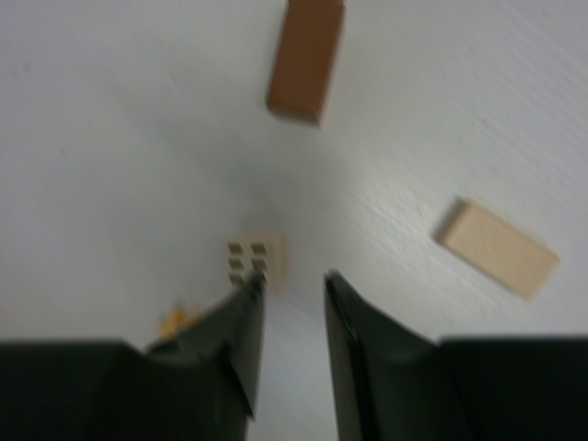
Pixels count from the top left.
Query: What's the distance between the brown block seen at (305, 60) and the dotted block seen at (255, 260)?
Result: My estimate is 4.3 inches.
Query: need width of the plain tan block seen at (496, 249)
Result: 1.2 inches, roughly.
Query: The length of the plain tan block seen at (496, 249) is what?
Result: I'd guess 2.4 inches.
